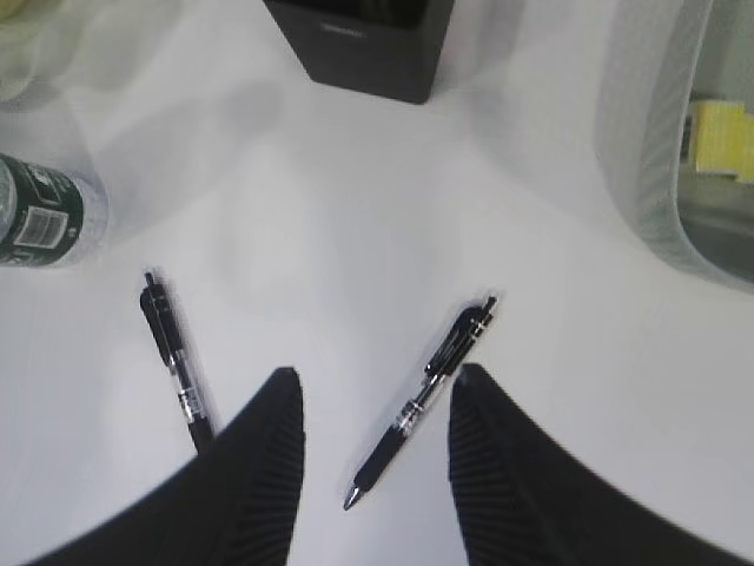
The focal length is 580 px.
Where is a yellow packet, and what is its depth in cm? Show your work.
Pixel: (719, 135)
Edge pixels: (709, 174), (716, 101)
Apparent span = √((716 - 709)² + (174 - 101)²) = 73 px
Actual span ≈ 3.7 cm
Depth = focal length · actual span / apparent span = 580 · 3.7 / 73 = 29.4 cm
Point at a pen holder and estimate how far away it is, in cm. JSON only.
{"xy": [366, 48], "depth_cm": 27.5}
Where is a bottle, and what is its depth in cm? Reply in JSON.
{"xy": [41, 212], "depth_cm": 30.4}
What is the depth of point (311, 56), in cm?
30.8
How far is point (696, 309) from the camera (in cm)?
31.5
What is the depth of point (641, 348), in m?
0.32
